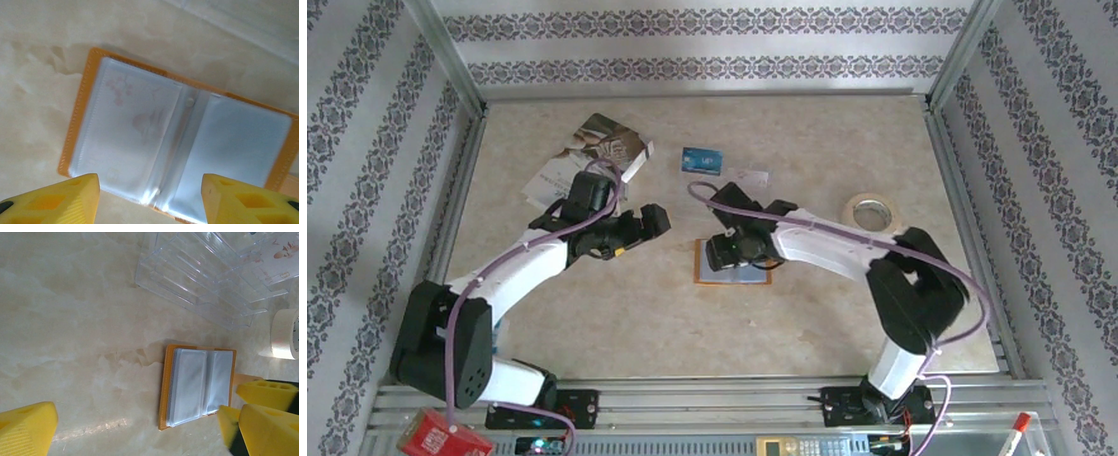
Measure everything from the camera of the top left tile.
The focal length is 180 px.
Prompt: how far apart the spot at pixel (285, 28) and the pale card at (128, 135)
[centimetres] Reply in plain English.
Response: Measured in 3D, the distance from the spot at pixel (285, 28) to the pale card at (128, 135) is 12.9 centimetres.

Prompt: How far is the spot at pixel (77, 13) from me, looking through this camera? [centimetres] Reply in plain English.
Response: In this image, the depth of the spot at pixel (77, 13) is roughly 13.9 centimetres.

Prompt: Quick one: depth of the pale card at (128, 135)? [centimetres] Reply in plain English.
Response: The distance from the camera to the pale card at (128, 135) is 13.2 centimetres.

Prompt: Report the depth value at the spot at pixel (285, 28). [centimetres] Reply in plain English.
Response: The depth of the spot at pixel (285, 28) is 12.2 centimetres.

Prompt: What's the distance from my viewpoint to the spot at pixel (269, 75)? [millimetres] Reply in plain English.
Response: From the viewpoint of this photo, the spot at pixel (269, 75) is 126 millimetres away.

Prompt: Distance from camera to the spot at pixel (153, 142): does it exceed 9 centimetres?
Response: Yes

